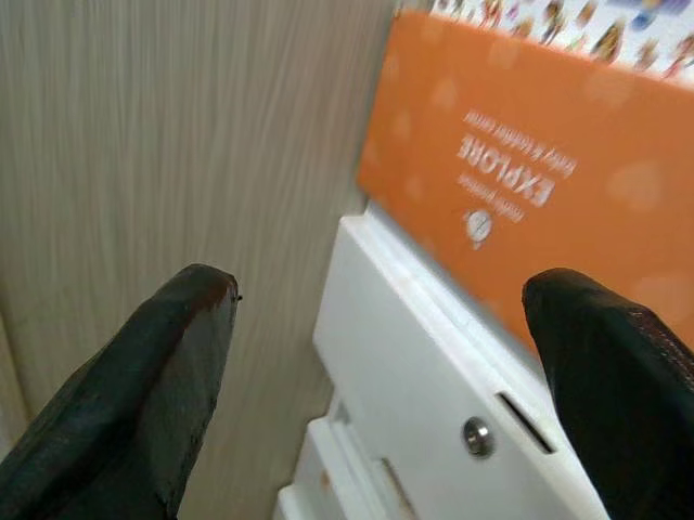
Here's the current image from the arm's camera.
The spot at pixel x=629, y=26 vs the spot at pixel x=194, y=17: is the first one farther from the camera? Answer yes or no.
no

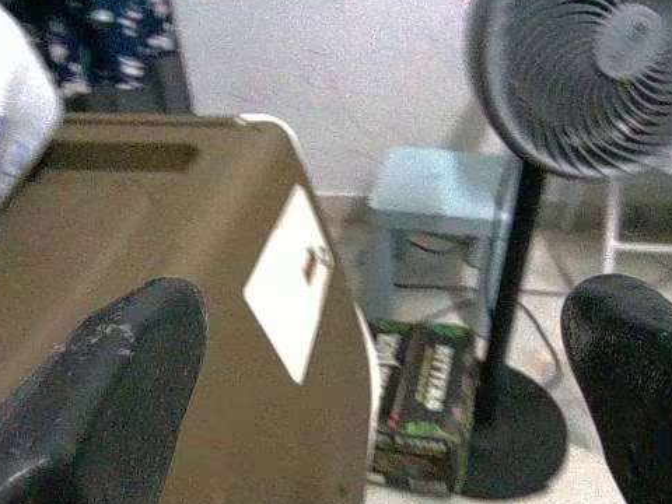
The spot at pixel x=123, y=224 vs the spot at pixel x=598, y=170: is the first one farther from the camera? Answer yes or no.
no

